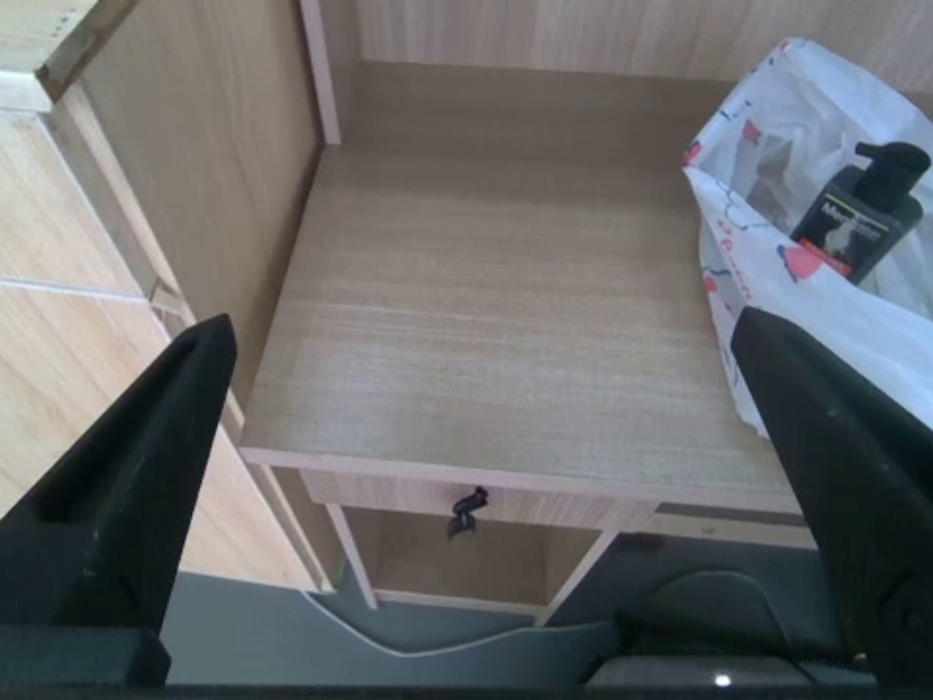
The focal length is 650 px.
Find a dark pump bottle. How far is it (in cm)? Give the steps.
Pixel: (863, 212)
Edges: (834, 177), (907, 232)
Size in the image = √((907 - 834)² + (232 - 177)²) = 91 px
Real size ≈ 6.2 cm
Depth = focal length · real size / size in the image = 650 · 6.2 / 91 = 44.3 cm
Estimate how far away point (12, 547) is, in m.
0.08
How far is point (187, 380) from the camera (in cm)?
10.9
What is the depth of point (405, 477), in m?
0.47
